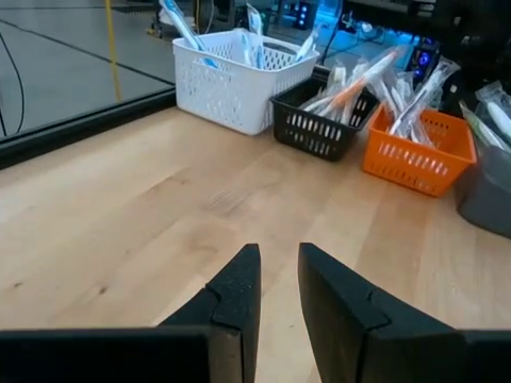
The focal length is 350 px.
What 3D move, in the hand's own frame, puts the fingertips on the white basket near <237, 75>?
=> Shift 20 mm left, 50 mm up and 321 mm forward.
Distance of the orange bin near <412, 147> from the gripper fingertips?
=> Approximately 307 mm.
